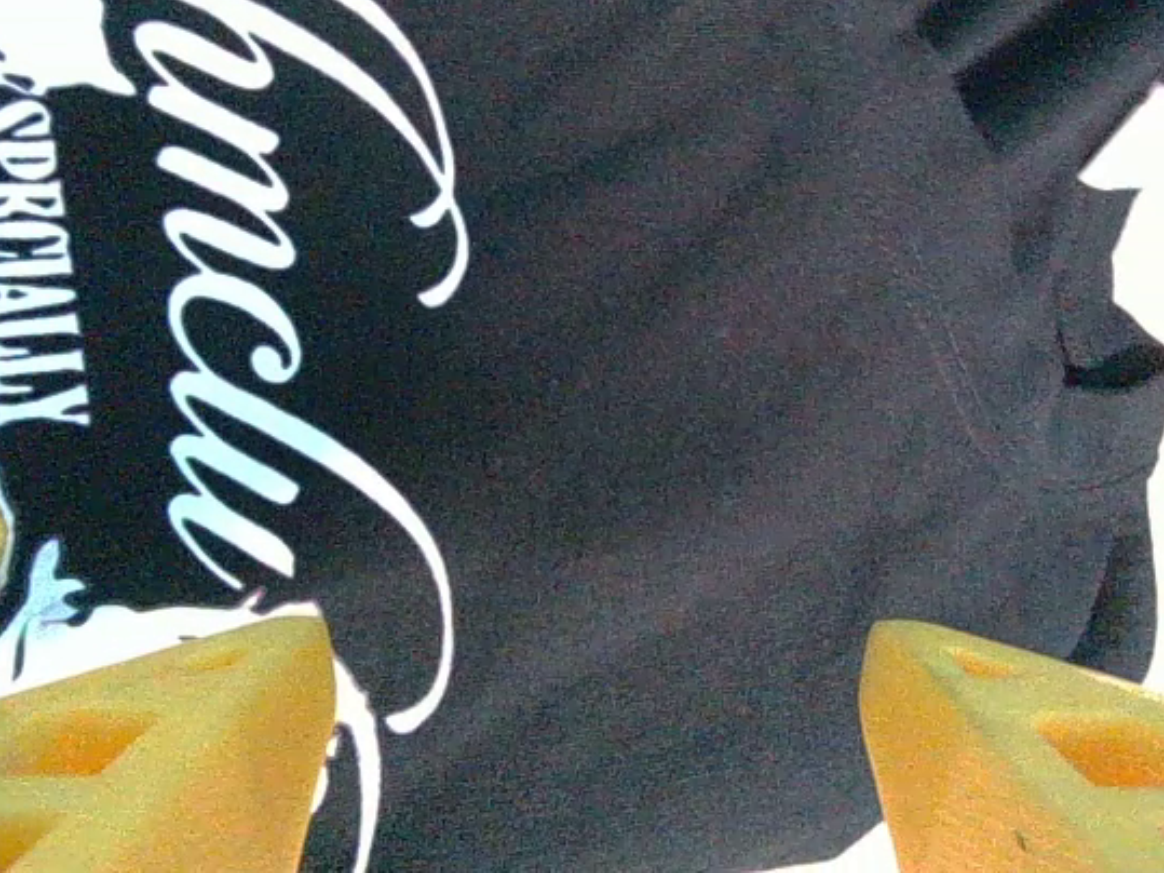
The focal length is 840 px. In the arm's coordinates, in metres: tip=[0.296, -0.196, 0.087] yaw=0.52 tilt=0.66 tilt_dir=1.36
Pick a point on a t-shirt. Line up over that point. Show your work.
T-shirt: pixel (545, 262)
Going straight down, the gripper lands at: (433, 542)
Error right in the picture: about 0.021 m
Error up in the picture: about 0.051 m
Picture right, in the arm's axes = (cos(yaw), sin(yaw)) = (cos(0.52), sin(0.52)) = (0.868, 0.497)
Picture up, in the arm's axes = (-sin(yaw), cos(yaw)) = (-0.497, 0.868)
Move = error right * picture right + error up * picture up = 0.021 * (0.868, 0.497) + 0.051 * (-0.497, 0.868) = (-0.007, 0.055) m
Target = tip + move = (0.296, -0.196) + (-0.007, 0.055) = (0.289, -0.141) m
Distance to move = sqrt((-0.007)^2 + 0.055^2) = 0.055 m
Lined up already (within 0.02 m)? 0.055 >= 0.02, so no
